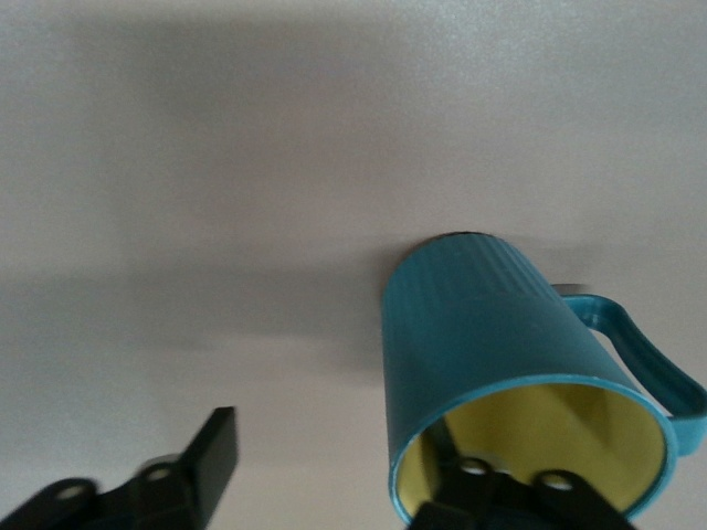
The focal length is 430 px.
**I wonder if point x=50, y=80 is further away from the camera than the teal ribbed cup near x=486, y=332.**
Yes.

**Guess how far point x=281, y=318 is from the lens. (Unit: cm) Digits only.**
20.9

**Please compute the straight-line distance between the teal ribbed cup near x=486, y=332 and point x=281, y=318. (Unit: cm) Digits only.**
11.5

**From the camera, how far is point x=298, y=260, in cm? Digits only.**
19.4

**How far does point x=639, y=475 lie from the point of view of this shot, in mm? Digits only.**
127

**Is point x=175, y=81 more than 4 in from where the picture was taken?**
Yes.

